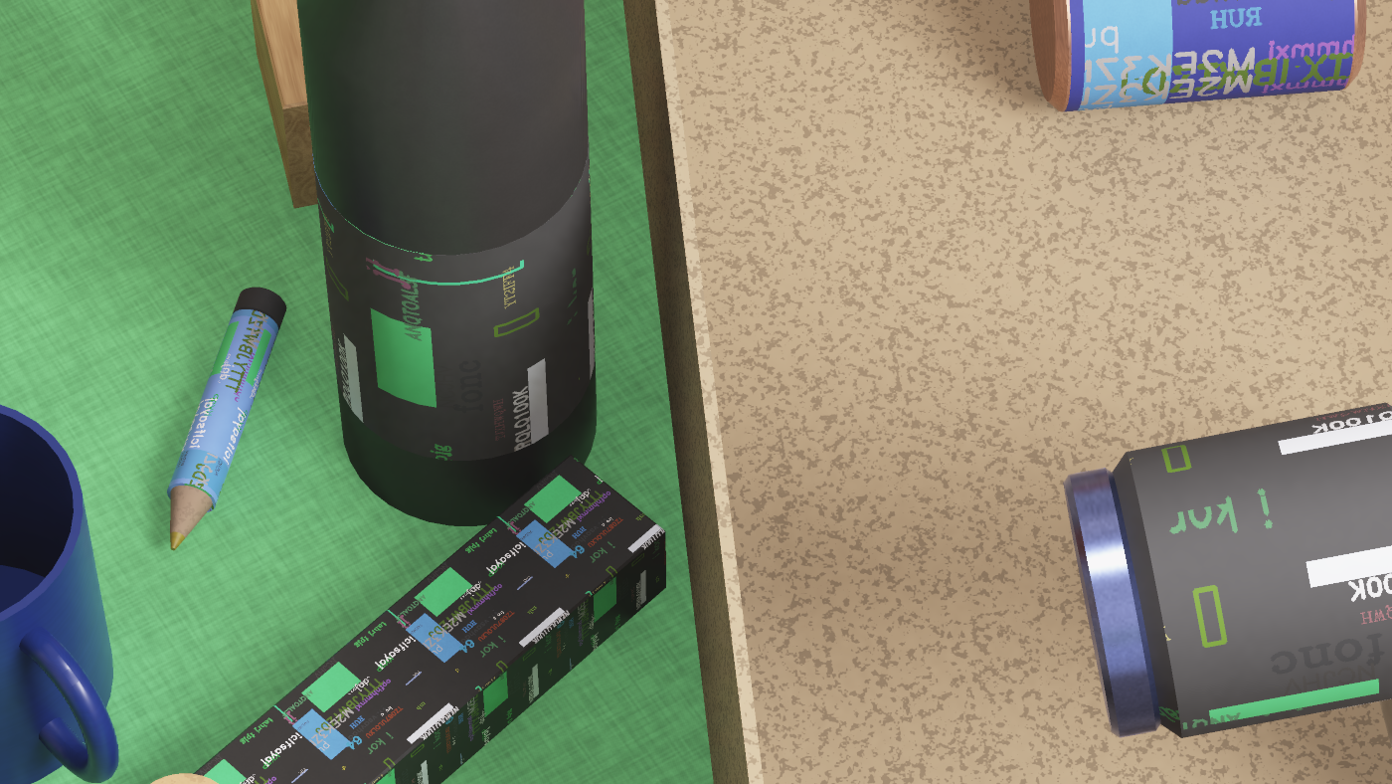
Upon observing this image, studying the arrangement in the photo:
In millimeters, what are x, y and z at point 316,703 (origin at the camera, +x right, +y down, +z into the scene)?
(-123, 101, 1592)

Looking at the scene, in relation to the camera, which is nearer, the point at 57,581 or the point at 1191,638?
the point at 1191,638

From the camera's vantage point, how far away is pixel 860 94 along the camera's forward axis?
177.7 cm

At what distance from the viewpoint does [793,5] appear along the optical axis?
70.90 inches

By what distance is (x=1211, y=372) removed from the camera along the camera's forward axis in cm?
170.7

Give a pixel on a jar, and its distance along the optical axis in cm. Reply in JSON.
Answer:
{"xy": [1241, 573], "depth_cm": 142.5}

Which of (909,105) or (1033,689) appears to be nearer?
(1033,689)

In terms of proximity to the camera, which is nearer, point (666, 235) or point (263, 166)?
point (666, 235)

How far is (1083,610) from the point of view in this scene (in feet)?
5.42

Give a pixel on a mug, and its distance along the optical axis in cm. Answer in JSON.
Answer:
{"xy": [52, 619], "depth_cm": 155.7}

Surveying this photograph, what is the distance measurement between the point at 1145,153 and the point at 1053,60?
0.183 ft

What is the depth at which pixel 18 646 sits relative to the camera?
5.094 ft

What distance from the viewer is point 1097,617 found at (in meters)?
1.43

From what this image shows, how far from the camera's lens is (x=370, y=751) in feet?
5.19

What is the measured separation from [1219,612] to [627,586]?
272 millimetres

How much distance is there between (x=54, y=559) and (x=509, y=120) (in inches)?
9.96

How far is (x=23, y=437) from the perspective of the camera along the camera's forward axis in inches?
62.46

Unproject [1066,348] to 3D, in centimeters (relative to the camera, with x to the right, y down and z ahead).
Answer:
(12.9, -1.5, 171.3)

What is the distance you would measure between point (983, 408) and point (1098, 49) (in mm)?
134
